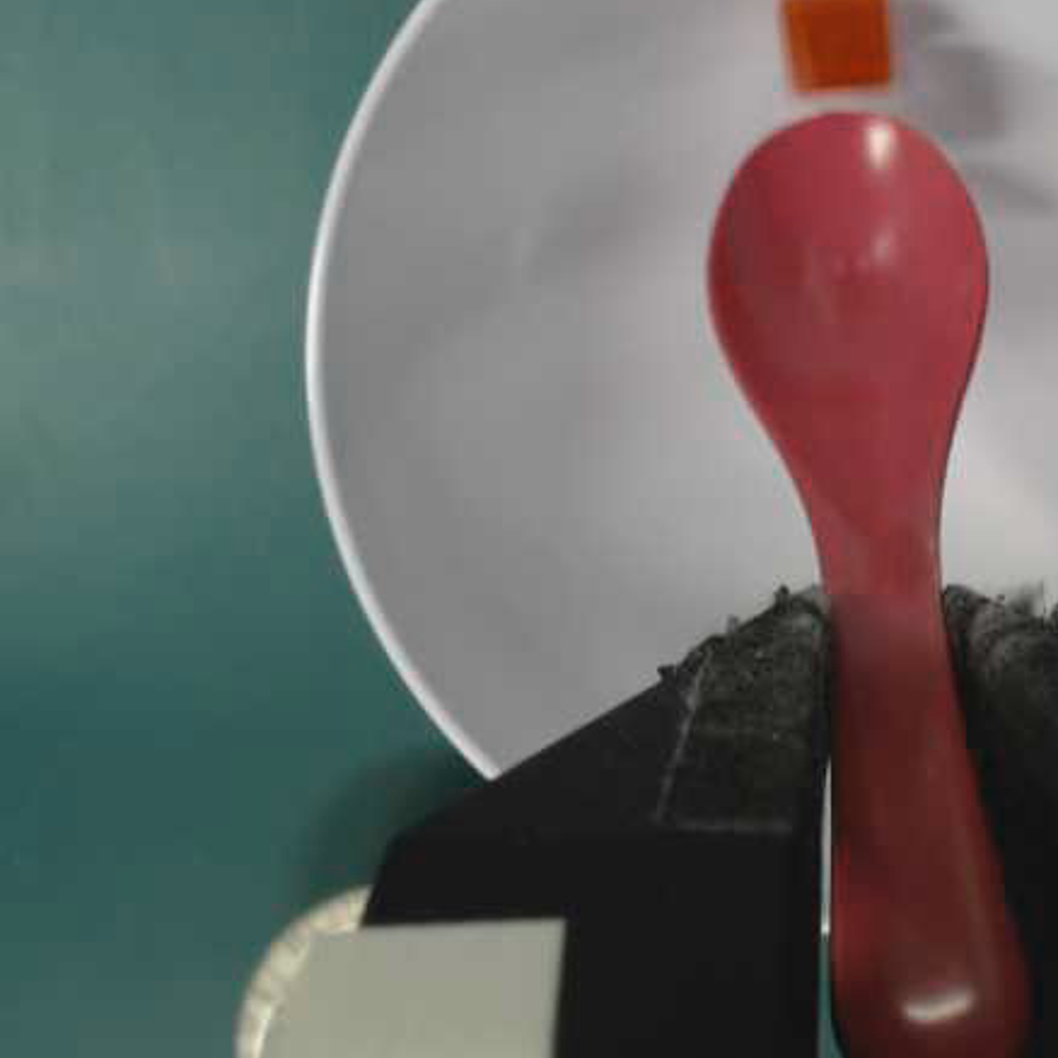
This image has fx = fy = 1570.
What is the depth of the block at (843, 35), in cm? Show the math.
Real span ≈ 1.7 cm
Endpoints: (783, 35), (890, 35)
Apparent span = 890 - 783 = 107 px
Distance from the camera = focal length * real span / apparent span = 1570 * 1.7 / 107 = 24.9 cm
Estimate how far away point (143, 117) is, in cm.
30.1
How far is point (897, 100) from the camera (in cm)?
26.4
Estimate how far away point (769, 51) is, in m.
0.26
